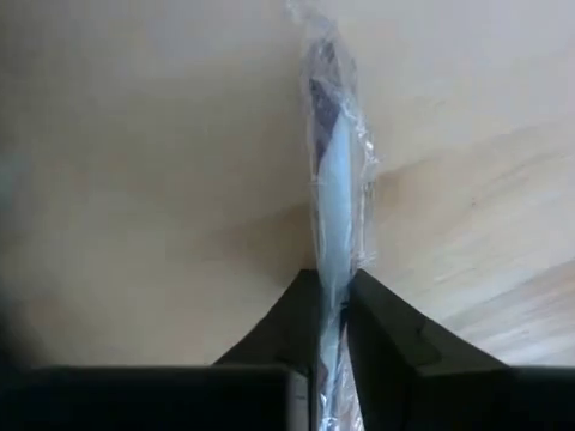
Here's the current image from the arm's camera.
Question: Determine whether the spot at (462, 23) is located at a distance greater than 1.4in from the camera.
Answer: yes

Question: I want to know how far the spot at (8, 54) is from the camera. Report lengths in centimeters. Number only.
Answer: 7.8

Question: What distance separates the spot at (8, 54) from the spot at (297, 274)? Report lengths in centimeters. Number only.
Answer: 7.8

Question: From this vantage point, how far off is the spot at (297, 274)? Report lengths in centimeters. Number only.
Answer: 10.2

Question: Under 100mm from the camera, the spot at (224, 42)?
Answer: yes

